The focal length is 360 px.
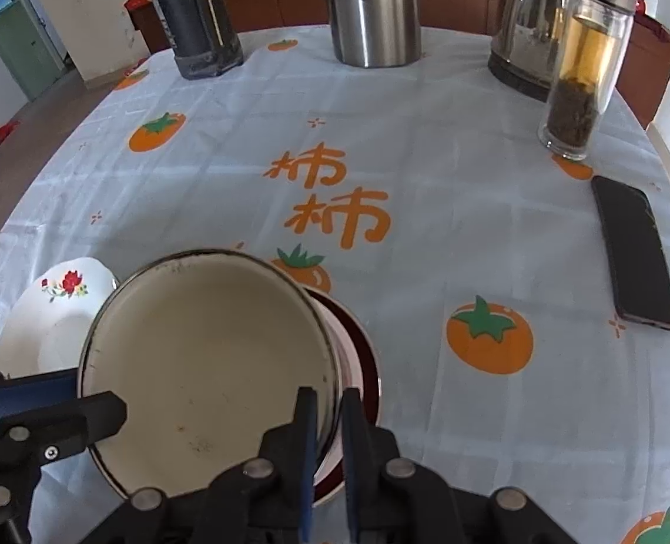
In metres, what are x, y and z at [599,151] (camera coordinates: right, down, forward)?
(0.314, -0.153, 0.326)

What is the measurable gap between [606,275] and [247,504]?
311 millimetres

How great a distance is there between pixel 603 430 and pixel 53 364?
44.1 centimetres

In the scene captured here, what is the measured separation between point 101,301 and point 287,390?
20.6cm

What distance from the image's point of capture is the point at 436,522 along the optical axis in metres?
0.056

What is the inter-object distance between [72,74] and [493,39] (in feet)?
20.168

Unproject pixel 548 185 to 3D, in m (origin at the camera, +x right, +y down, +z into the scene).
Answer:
(0.206, -0.088, 0.299)

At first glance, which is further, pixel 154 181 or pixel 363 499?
pixel 154 181

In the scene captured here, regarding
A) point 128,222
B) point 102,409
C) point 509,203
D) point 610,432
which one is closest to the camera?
point 102,409

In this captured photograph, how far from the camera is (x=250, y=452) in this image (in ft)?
0.448

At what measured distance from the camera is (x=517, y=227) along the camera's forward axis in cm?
27.6

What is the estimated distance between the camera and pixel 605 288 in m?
0.235

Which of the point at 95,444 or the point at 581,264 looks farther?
the point at 581,264

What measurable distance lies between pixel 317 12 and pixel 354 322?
2297mm

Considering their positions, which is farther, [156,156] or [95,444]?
[156,156]

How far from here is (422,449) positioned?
0.636ft

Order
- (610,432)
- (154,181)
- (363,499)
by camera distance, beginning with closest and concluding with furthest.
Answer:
(363,499), (610,432), (154,181)

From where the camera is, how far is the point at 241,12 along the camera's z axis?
1853 mm

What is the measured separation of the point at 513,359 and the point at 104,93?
4056mm

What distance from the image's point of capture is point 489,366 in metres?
0.218

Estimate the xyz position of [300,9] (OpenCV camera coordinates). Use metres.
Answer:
(-0.194, -1.644, 1.789)

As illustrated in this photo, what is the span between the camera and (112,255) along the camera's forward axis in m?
0.316

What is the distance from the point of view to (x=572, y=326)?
0.732 feet
